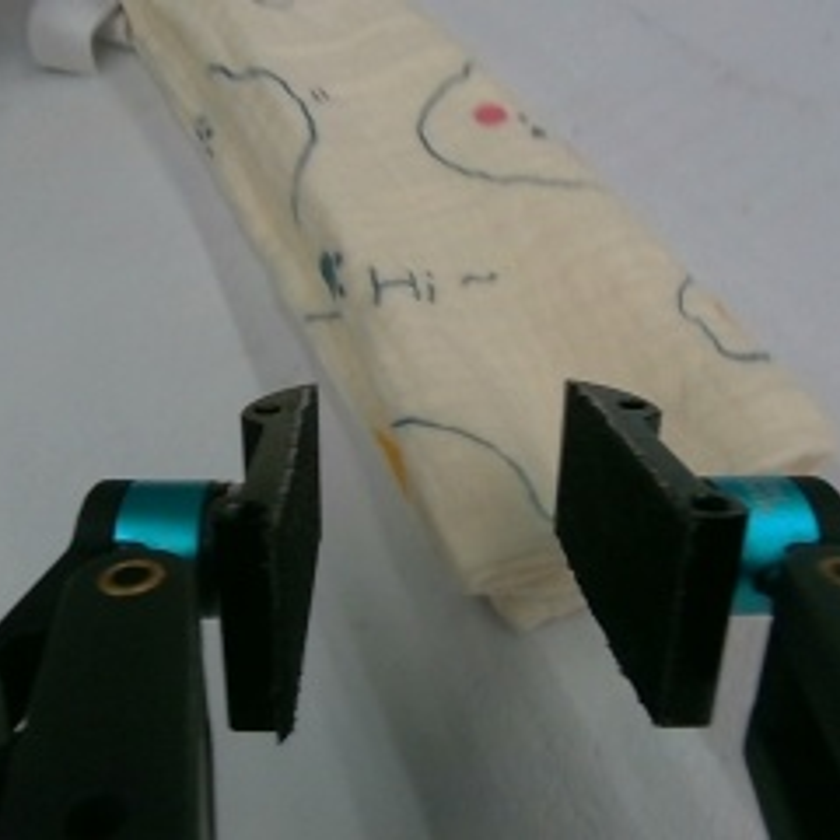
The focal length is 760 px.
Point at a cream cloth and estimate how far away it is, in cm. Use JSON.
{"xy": [407, 264], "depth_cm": 16.8}
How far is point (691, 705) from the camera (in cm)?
7.1
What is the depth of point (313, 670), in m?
0.135
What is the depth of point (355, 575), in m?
0.143
